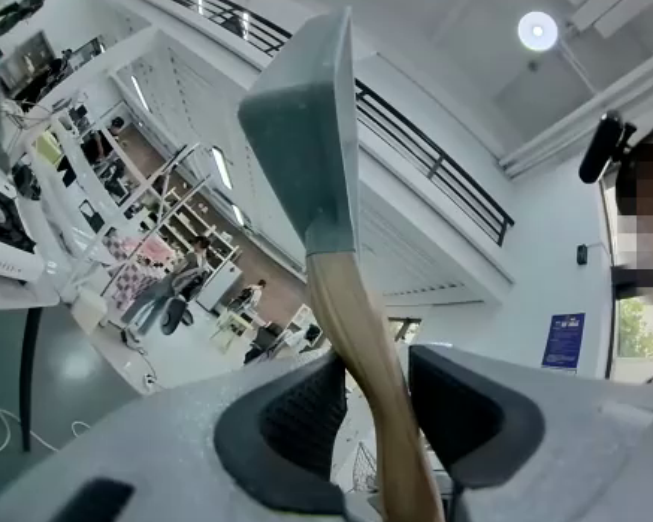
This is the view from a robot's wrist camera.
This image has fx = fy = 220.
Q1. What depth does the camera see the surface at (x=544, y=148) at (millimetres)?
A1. The surface at (x=544, y=148) sits about 1967 millimetres away.

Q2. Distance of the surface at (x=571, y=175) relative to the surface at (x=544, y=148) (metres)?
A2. My estimate is 0.65 metres.

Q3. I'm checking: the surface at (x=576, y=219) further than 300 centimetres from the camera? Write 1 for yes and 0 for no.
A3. 0

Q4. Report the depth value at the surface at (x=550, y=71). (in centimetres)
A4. Close to 145 centimetres.

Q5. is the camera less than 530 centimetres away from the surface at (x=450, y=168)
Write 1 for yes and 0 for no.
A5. 1

